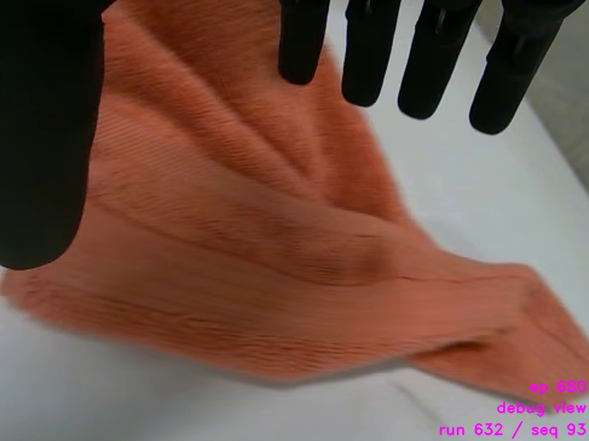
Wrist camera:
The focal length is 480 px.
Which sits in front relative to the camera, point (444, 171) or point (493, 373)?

Point (493, 373).

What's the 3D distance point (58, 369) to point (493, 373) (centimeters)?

Just about 24.3 centimetres.

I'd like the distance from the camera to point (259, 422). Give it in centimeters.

19.7 centimetres, roughly.

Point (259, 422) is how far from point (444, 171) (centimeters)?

Roughly 29.7 centimetres.

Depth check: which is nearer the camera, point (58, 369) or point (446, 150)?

Closer: point (58, 369)

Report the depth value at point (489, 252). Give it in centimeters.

39.0 centimetres.

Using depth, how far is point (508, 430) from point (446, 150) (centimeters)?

I'd say 25.3 centimetres.

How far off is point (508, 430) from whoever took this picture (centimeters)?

Somewhere near 28.6 centimetres.

